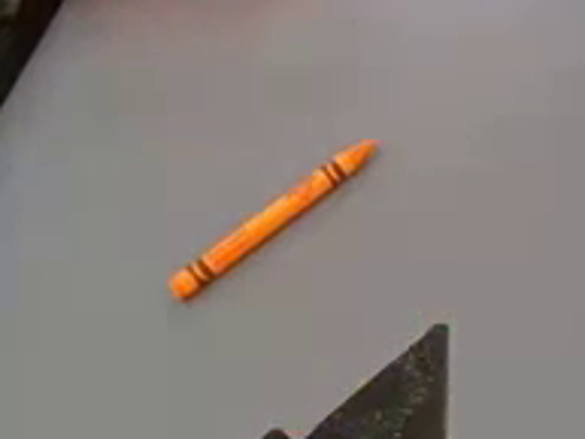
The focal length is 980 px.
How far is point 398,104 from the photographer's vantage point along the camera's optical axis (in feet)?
1.29

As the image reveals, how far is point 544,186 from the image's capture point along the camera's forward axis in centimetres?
33.3

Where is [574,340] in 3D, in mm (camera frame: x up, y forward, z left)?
(-36, 284, -84)

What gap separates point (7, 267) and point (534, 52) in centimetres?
22.5

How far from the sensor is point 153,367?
341 mm

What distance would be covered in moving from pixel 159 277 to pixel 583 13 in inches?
7.86

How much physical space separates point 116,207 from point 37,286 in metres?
0.04

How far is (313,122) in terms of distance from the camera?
405 millimetres

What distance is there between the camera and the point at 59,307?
38.0 cm

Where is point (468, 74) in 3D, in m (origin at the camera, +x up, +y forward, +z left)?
(0.059, 0.392, -0.072)

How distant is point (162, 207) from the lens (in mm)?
400

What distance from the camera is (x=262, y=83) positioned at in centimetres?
43.7

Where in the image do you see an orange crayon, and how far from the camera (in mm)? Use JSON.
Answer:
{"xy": [271, 222], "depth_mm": 362}

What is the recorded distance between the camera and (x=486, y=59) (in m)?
0.39

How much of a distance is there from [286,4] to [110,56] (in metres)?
0.09
